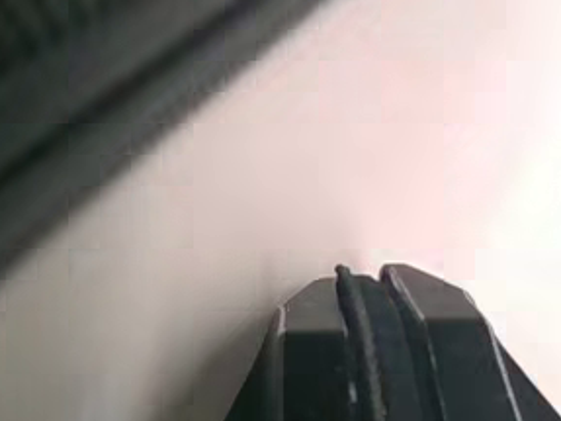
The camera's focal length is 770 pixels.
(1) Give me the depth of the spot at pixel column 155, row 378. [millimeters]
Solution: Somewhere near 85 millimeters.
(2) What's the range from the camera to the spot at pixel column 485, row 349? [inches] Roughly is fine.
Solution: That's 3 inches.
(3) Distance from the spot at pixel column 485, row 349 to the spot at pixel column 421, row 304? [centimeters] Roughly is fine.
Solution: ~1 centimeter
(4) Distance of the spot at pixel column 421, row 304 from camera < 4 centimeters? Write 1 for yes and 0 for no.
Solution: 0
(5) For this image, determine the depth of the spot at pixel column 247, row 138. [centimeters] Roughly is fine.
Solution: I'd say 10 centimeters.
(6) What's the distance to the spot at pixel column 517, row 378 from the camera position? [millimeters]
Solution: I'd say 69 millimeters.
